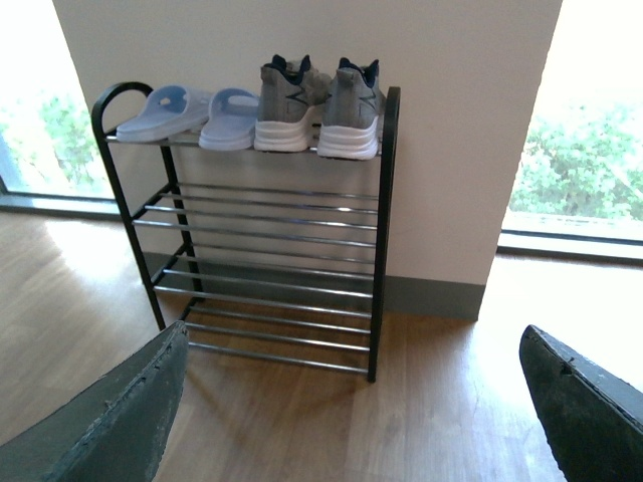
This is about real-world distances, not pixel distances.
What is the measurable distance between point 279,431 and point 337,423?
0.378 ft

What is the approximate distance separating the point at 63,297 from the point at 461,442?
3.648 ft

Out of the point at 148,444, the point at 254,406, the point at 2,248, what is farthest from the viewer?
the point at 2,248

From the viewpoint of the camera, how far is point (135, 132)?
63.3cm

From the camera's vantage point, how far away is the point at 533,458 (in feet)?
2.431

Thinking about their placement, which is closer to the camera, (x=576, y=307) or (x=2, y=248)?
(x=576, y=307)

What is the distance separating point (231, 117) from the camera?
2.118 feet

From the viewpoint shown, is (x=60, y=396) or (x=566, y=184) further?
(x=566, y=184)

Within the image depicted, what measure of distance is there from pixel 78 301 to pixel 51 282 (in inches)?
6.07

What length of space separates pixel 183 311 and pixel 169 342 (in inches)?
39.99

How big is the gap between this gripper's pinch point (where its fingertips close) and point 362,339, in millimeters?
905

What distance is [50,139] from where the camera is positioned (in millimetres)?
1456

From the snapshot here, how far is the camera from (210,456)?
29.66 inches

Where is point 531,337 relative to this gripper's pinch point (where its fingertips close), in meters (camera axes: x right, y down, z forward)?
(0.043, 0.000, -0.005)

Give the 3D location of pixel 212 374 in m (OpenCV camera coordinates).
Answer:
(-0.248, 0.291, 0.904)

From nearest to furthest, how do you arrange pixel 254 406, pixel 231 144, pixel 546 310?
pixel 231 144, pixel 254 406, pixel 546 310

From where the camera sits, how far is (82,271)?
125.5 cm

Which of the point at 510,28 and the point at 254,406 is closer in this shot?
the point at 510,28

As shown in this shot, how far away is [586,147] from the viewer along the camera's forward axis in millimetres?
1117

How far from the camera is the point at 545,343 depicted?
0.090 metres

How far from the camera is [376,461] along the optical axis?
2.416 ft

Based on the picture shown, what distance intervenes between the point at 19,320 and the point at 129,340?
0.341 meters

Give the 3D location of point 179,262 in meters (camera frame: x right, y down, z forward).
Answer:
(-0.378, 0.045, 1.059)

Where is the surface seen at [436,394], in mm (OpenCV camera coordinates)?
(245, 317, 850)

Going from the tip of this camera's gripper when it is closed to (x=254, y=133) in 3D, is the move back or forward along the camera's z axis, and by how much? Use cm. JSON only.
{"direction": "forward", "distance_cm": 50.9}

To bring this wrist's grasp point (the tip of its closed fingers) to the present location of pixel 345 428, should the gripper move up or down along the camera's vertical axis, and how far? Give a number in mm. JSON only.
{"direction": "down", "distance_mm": 340}

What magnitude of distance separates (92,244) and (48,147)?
0.432 metres
